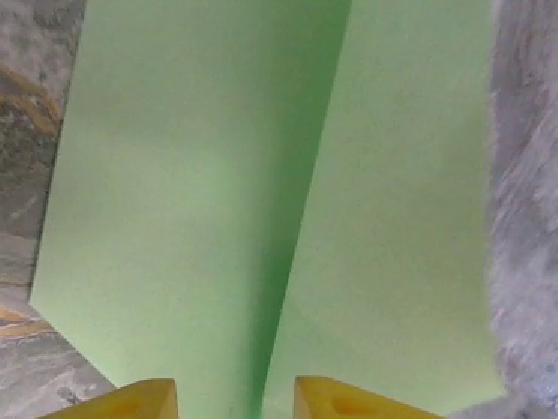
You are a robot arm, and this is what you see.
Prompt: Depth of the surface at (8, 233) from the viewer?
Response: I'd estimate 100 mm.

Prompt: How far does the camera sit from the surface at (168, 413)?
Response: Estimated at 80 mm.

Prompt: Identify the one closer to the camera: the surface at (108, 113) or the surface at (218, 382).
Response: The surface at (108, 113), I think.

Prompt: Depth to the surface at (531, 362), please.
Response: It's roughly 545 mm from the lens.

